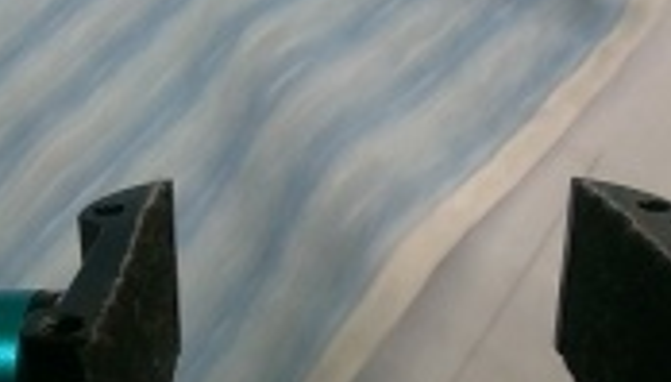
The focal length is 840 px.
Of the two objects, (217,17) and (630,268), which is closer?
(630,268)

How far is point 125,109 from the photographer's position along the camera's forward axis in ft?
0.555

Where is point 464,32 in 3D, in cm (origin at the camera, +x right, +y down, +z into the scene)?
(2.8, -3.4, 18.5)

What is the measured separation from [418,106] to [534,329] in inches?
2.04

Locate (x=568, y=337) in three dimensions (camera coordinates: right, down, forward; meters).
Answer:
(0.029, 0.018, 0.106)

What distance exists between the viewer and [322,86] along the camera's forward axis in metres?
0.174

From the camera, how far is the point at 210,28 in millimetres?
182

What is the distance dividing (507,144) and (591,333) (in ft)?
0.249

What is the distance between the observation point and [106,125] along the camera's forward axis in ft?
0.548

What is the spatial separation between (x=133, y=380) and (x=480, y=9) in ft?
0.434

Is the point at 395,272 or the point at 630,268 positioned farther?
the point at 395,272

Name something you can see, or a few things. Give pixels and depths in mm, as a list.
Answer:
- towel (48, 1): 185 mm

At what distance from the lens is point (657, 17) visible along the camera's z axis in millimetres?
189

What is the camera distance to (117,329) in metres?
0.077

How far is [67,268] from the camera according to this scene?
149 millimetres

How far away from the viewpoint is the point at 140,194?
9.9 centimetres
